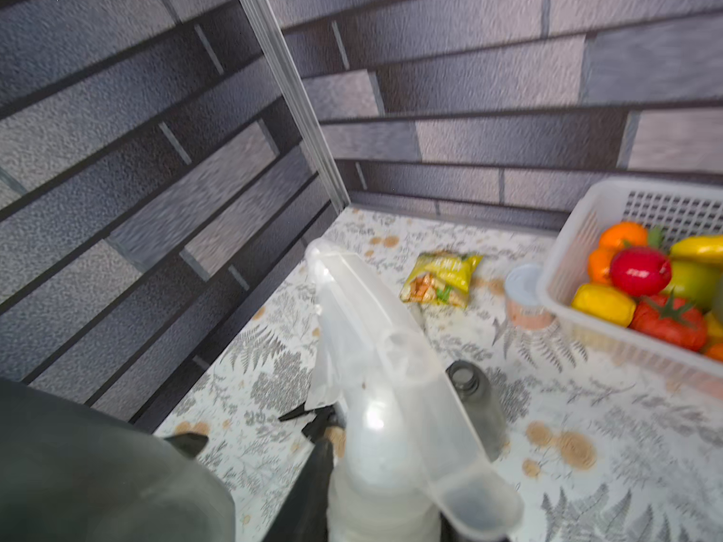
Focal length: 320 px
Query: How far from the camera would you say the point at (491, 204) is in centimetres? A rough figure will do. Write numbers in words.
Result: Sixty-six centimetres
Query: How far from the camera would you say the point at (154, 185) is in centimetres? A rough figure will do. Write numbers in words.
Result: Fifty-seven centimetres
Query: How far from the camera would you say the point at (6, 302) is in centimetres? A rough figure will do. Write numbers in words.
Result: Forty-seven centimetres
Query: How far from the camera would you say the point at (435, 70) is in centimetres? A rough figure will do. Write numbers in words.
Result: Fifty-four centimetres
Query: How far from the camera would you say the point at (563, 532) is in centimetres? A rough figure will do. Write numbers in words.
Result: Thirty-two centimetres
